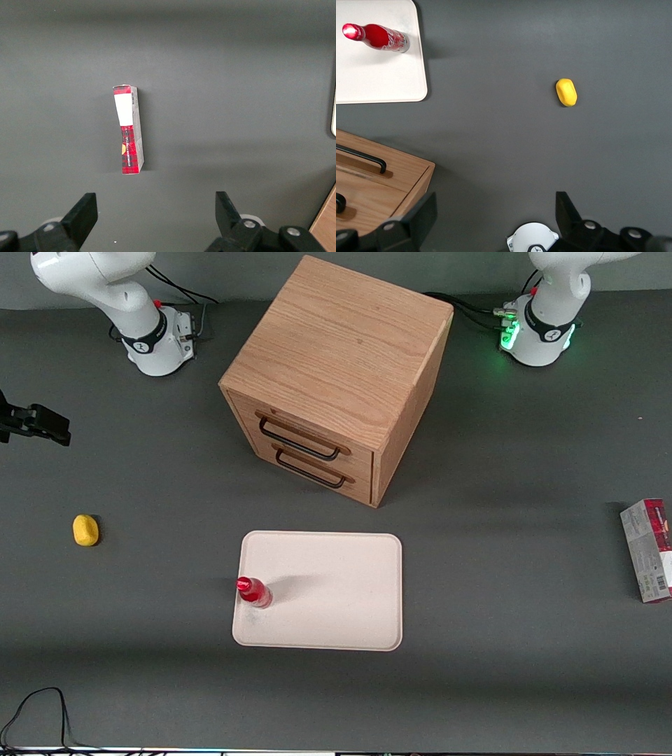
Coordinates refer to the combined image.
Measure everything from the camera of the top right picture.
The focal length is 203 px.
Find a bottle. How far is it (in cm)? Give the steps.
Location: (376, 36)
Opposite edges: (372, 48), (379, 25)
Apparent span = sqrt((379 - 372)**2 + (48 - 25)**2) = 24 px
True span ~ 5.1 cm
Depth = focal length * true span / apparent span = 203 * 5.1 / 24 = 43.1 cm
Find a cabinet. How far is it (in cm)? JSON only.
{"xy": [378, 189], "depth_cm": 45.0}
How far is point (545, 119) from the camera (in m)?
0.62
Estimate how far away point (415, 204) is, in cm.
12.1
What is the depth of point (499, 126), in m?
0.62
